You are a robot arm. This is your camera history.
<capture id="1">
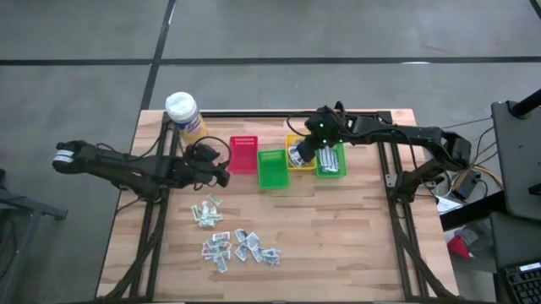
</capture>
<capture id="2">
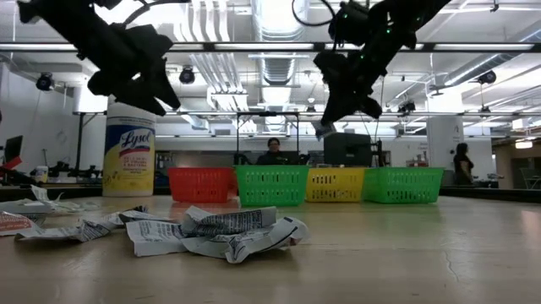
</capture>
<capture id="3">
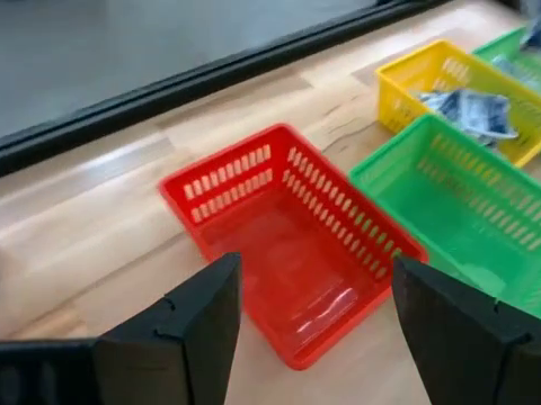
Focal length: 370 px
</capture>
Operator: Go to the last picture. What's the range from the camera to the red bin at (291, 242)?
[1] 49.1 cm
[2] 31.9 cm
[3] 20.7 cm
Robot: 2
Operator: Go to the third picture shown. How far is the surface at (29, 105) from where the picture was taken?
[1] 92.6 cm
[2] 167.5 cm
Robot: 2
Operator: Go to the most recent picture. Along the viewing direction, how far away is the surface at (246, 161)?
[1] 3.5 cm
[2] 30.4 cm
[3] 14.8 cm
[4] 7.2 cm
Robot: 2
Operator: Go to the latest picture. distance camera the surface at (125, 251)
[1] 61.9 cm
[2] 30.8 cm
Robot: 2
